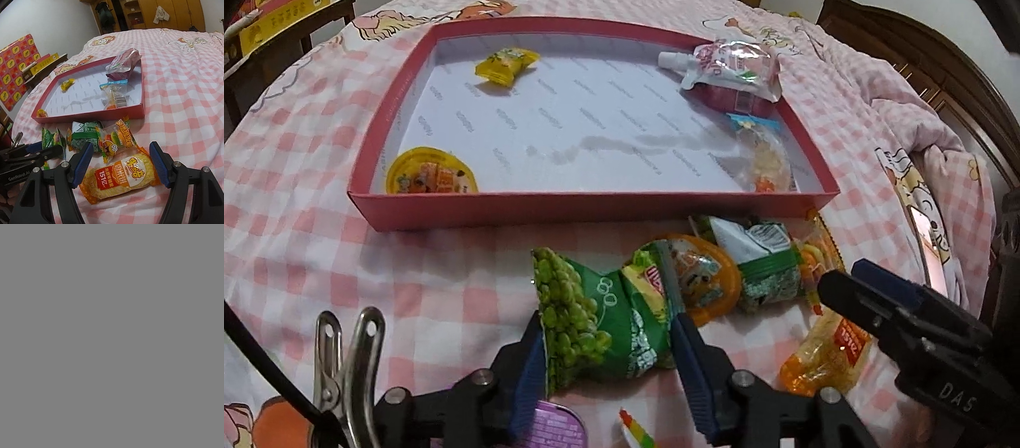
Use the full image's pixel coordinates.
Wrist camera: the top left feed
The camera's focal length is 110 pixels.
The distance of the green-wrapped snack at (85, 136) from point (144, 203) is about 11 centimeters.
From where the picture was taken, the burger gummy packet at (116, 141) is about 13 centimeters away.
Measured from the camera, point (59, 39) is 149 centimeters away.
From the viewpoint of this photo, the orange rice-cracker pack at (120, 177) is 9 centimeters away.
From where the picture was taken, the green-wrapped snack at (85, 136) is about 14 centimeters away.
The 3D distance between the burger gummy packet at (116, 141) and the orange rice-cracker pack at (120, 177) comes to 5 centimeters.
